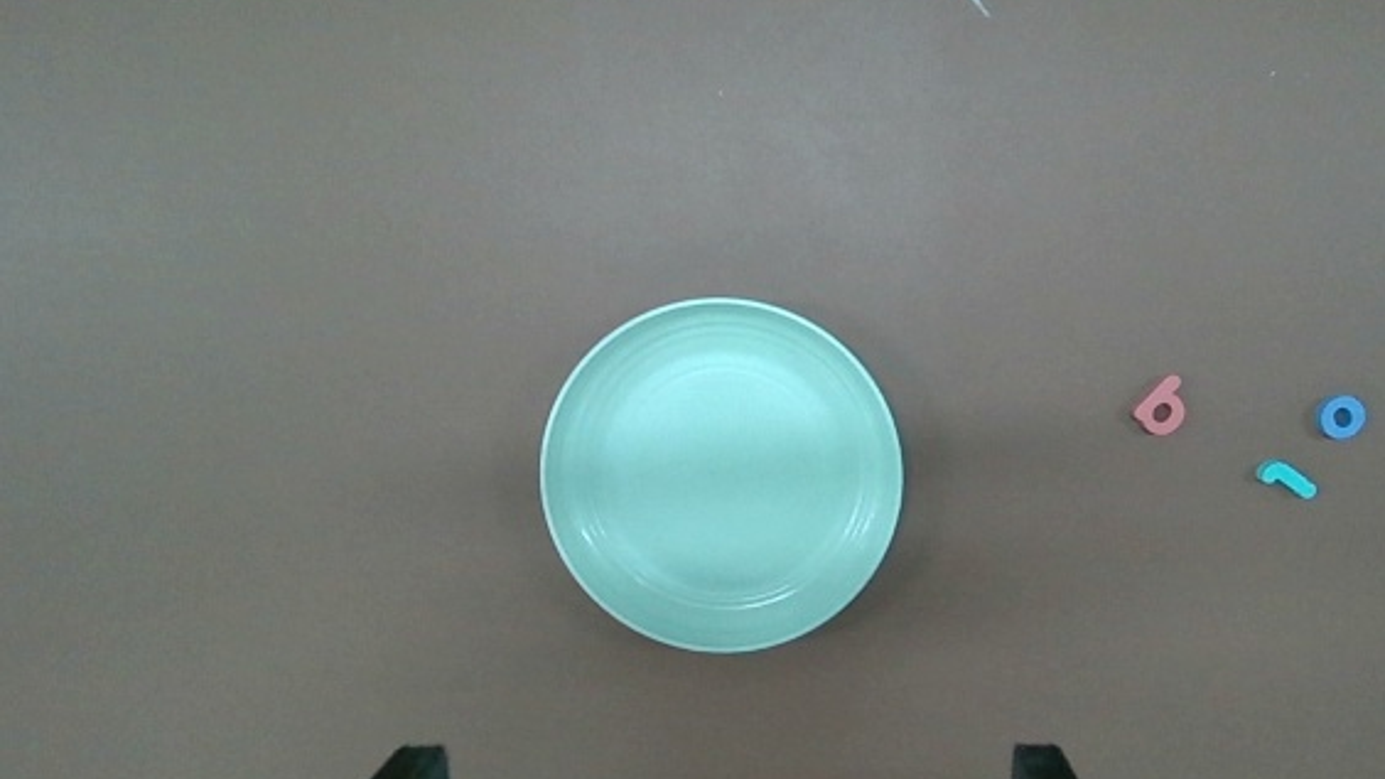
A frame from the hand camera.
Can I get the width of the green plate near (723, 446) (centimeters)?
approx. 19.8 centimetres
